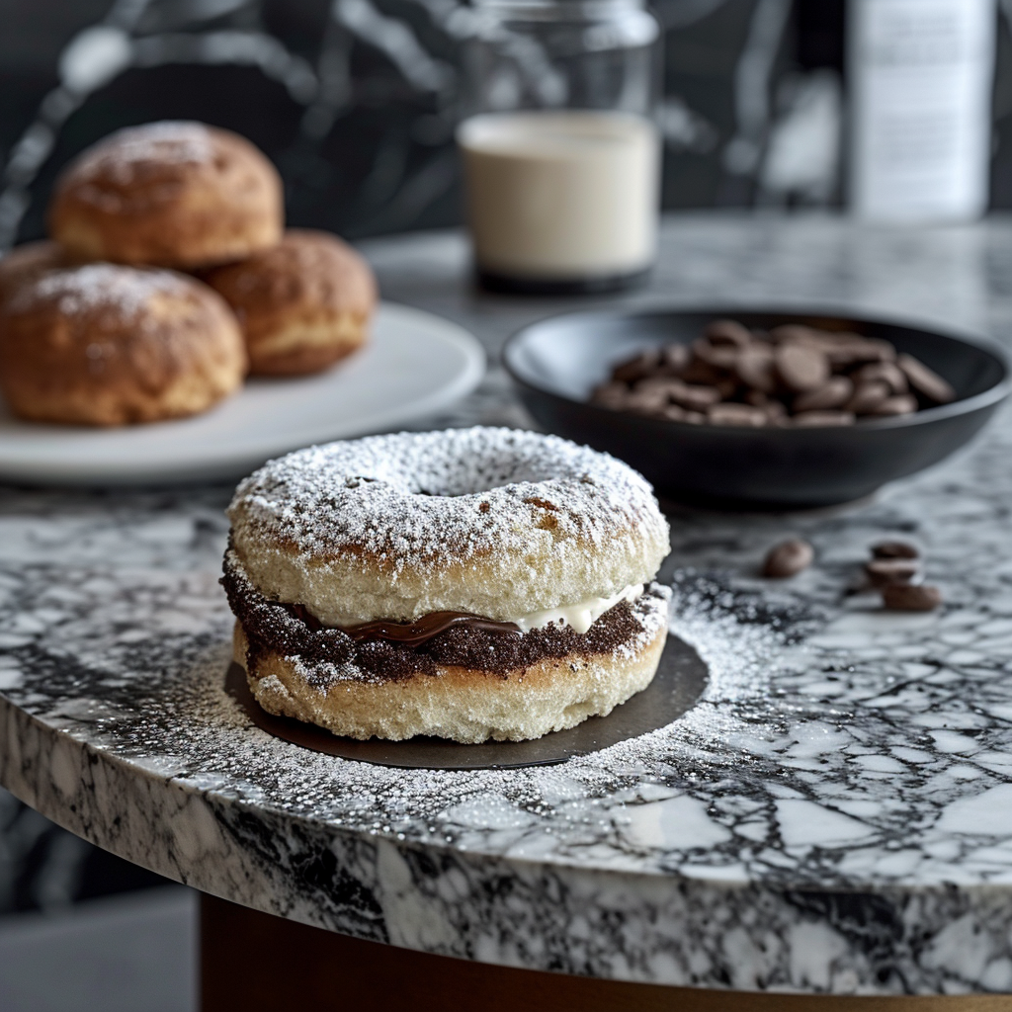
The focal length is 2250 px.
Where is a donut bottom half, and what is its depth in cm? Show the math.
Pixel: (458, 696)
Endpoints: (257, 702), (648, 683)
Size in the image = √((648 - 257)² + (702 - 683)²) = 391 px
True size ≈ 8.0 cm
Depth = focal length · true size / size in the image = 2250 · 8.0 / 391 = 46.0 cm
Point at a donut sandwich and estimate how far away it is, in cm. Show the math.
Pixel: (447, 585)
Endpoints: (224, 585), (662, 588)
Size in the image = √((662 - 224)² + (588 - 585)²) = 438 px
True size ≈ 8.9 cm
Depth = focal length · true size / size in the image = 2250 · 8.9 / 438 = 45.7 cm
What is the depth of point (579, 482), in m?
0.475
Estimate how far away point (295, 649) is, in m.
0.461
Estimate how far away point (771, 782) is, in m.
0.447
